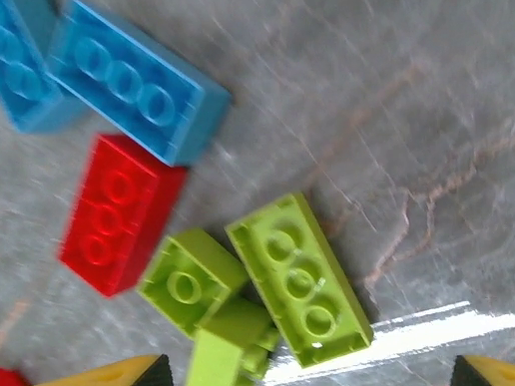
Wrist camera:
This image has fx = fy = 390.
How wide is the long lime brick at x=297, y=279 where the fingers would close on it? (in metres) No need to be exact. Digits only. 0.03
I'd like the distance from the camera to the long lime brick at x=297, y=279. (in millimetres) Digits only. 150
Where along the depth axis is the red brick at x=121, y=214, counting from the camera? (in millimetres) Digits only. 160
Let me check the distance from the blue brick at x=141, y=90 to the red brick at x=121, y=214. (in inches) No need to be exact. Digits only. 2
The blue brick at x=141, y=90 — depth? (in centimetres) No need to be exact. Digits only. 14
